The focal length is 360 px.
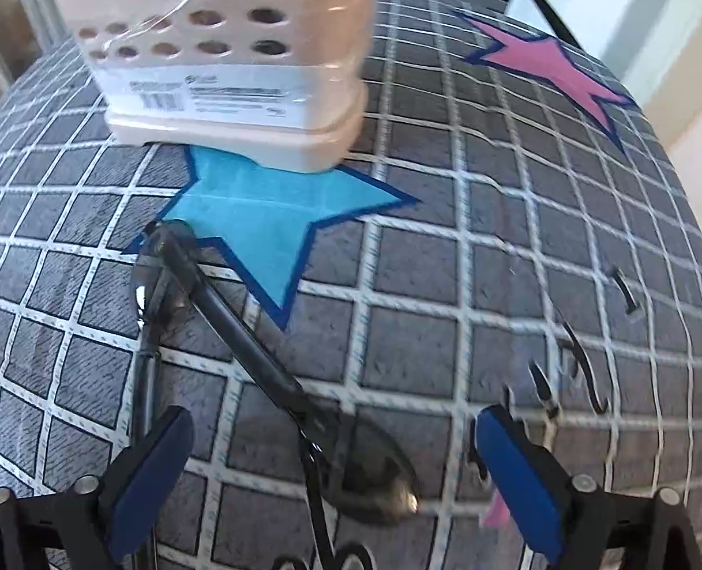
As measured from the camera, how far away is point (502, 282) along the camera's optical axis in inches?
5.86

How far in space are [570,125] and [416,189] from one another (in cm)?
16.9

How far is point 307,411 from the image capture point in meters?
0.120

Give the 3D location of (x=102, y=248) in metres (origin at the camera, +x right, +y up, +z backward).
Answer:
(-0.119, 0.020, -0.140)

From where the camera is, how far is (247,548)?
0.313ft

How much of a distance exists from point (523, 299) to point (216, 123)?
0.539 feet

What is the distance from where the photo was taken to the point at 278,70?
0.119m

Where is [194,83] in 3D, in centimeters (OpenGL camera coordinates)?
(-6.7, 9.1, -12.8)

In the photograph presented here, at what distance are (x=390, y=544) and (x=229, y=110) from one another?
0.189 meters

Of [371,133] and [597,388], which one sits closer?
[597,388]

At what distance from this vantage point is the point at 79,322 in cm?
12.4

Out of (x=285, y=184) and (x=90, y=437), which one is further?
(x=285, y=184)

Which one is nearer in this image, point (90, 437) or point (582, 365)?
point (90, 437)

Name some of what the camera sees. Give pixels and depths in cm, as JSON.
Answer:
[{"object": "pink star", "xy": [556, 67], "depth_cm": 27.1}]

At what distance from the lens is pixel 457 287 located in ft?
0.477

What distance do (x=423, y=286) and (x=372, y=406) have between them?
0.053m

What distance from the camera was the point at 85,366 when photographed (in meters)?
0.116

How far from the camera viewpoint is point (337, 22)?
10.2 centimetres
